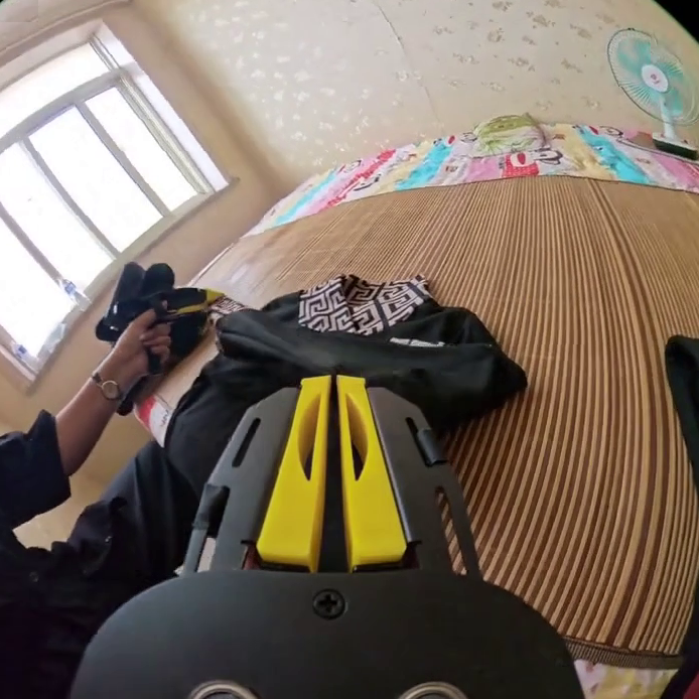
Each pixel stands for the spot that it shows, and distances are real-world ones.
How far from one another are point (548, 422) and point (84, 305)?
2327 mm

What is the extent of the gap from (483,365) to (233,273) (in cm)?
108.7

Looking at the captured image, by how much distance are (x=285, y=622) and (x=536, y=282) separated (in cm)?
48.8

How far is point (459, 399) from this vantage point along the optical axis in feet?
0.86

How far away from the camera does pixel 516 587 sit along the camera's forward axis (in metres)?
0.15

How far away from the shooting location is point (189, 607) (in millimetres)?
33

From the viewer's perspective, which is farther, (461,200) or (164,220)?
(164,220)

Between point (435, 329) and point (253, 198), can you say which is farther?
point (253, 198)

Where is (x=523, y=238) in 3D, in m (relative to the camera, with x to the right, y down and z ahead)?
(0.338, -0.224, 0.474)

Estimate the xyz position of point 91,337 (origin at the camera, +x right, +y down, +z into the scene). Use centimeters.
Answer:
(-174.1, -14.7, 140.6)

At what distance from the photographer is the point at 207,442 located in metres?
0.42

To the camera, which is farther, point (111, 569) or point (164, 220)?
point (164, 220)

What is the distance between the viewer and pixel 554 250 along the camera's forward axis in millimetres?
414

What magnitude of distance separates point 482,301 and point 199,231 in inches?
87.56

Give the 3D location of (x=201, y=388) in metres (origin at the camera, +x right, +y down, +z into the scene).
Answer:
(-0.307, 0.074, 0.527)

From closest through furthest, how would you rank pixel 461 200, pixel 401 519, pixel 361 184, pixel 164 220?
pixel 401 519, pixel 461 200, pixel 361 184, pixel 164 220

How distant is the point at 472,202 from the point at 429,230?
17.1cm

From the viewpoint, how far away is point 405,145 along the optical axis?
5.168 ft

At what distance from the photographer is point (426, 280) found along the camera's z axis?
0.47 metres

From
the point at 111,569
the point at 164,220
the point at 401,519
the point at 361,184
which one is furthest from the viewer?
the point at 164,220

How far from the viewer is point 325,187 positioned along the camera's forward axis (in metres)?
1.57

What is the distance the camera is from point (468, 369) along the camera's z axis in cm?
27.7

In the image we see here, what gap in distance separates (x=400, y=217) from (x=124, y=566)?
1.06m
